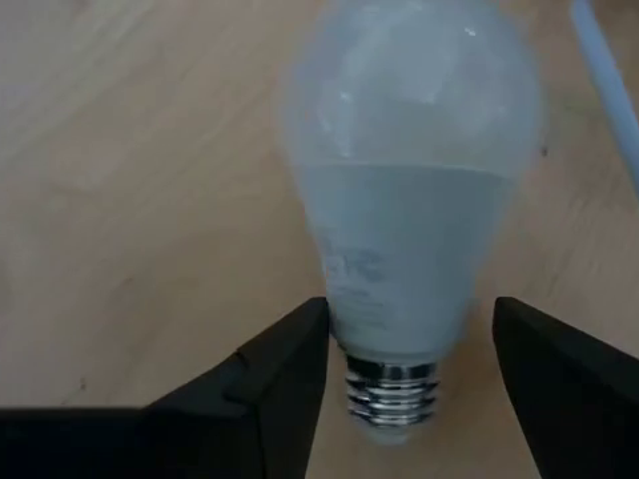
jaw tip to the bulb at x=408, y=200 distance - 0.030 m.
